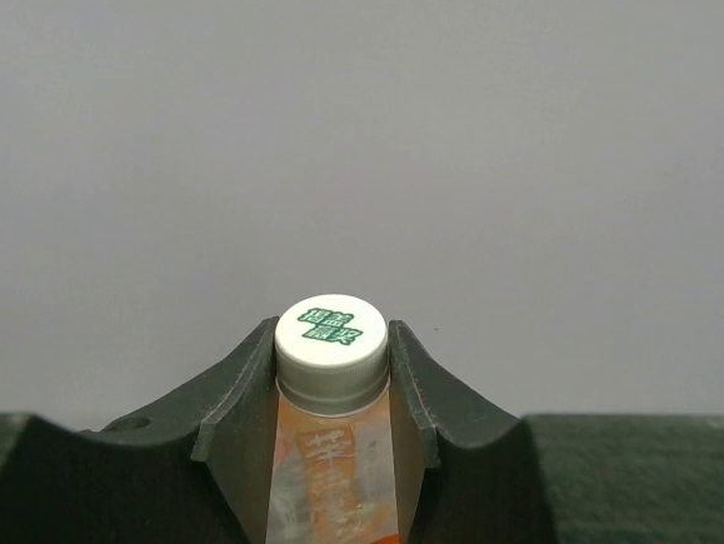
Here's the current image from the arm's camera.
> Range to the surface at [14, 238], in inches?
The z-distance from the camera to the surface at [14, 238] is 18.6 inches.
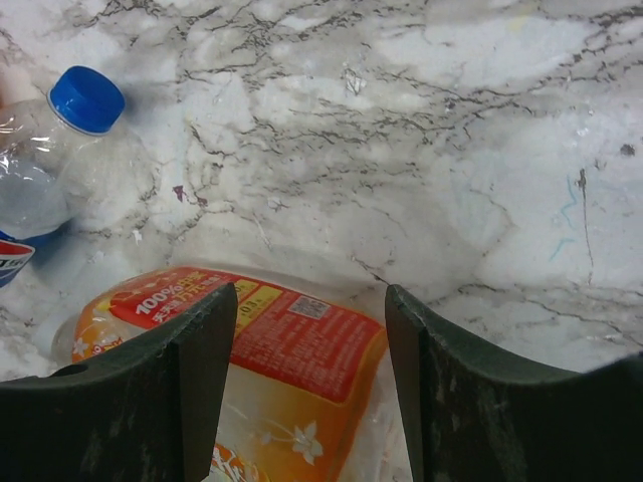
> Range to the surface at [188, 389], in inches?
The z-distance from the camera to the surface at [188, 389] is 3.8 inches.
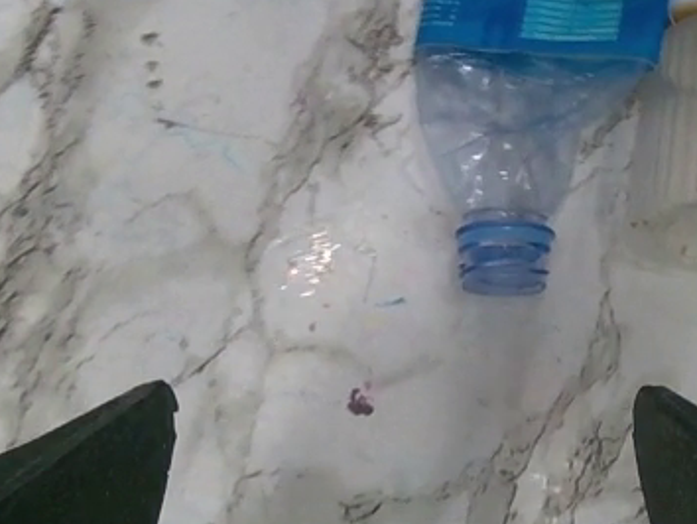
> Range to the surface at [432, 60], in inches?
The z-distance from the camera to the surface at [432, 60] is 11.6 inches.
